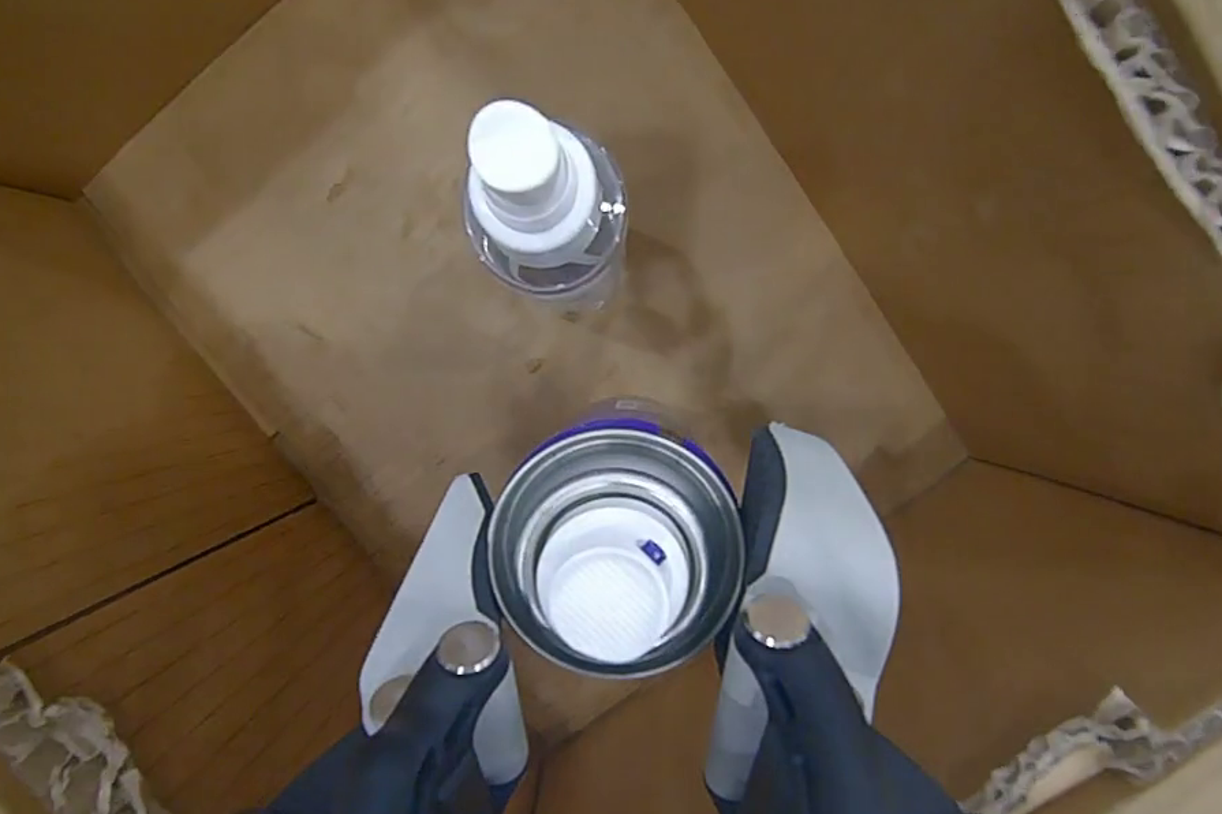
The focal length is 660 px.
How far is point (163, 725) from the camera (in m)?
0.150
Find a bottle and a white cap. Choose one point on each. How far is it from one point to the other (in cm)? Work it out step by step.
Bottle: pixel (544, 197), depth ≈ 11.5 cm
White cap: pixel (611, 572), depth ≈ 9.6 cm
Difference across the image ≈ 6.4 cm
Depth difference = 11.5 - 9.6 = 1.9 cm
Total distance = √(difference across the image² + depth difference²) = √(6.4² + 1.9²) = 6.7 cm
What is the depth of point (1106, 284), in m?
0.128
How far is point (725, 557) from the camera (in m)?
0.100
